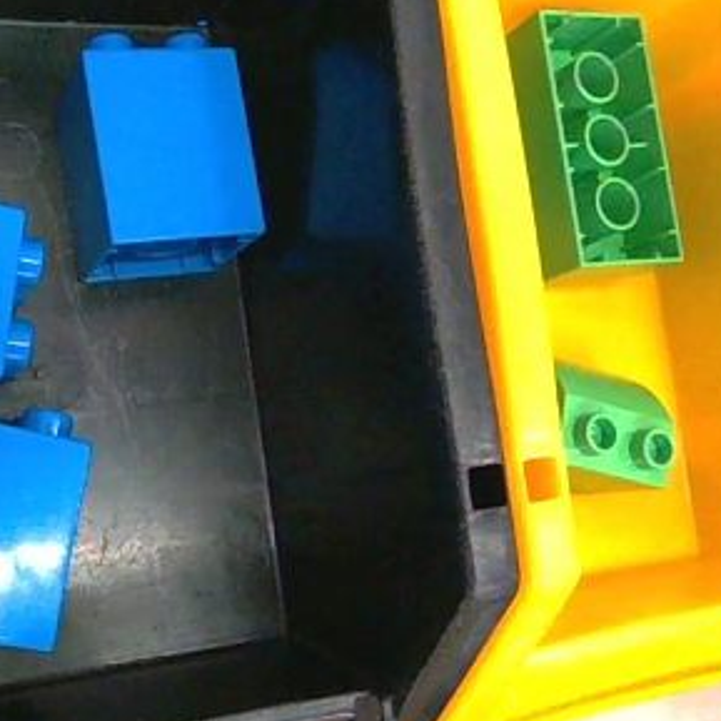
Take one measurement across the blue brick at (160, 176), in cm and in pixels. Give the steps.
Real span ≈ 4.9 cm
Edge pixels: (142, 49), (174, 274)
Apparent span = √((174 − 142)² + (274 − 49)²) = 227 px
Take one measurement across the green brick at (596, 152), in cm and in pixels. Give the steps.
Real span ≈ 6.2 cm
Edge pixels: (574, 14), (614, 265)
Apparent span = √((614 − 574)² + (265 − 14)²) = 254 px
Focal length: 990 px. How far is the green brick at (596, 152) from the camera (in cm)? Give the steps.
Distance = focal length × real span ÷ apparent span = 990 × 6.2 ÷ 254 = 24.2 cm
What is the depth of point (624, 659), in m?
0.21
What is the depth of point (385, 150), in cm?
16.3
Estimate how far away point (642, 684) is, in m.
0.22
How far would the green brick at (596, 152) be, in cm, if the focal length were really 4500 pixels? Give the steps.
Distance = focal length × real span ÷ apparent span = 4500 × 6.2 ÷ 254 = 109.8 cm
